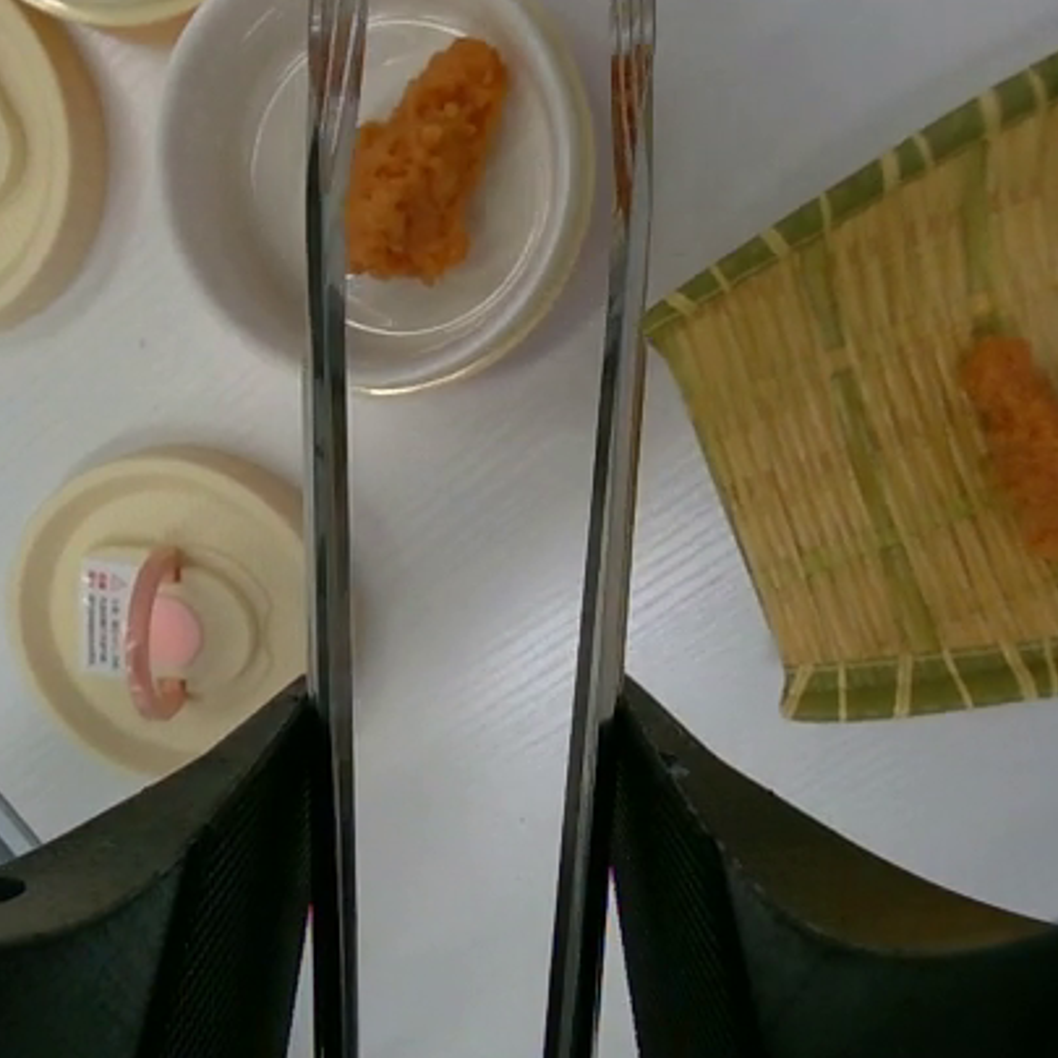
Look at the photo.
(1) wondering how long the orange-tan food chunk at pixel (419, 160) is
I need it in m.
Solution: 0.061
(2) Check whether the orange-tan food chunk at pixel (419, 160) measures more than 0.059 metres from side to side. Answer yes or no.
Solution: no
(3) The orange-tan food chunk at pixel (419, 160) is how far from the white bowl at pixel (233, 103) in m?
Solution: 0.052
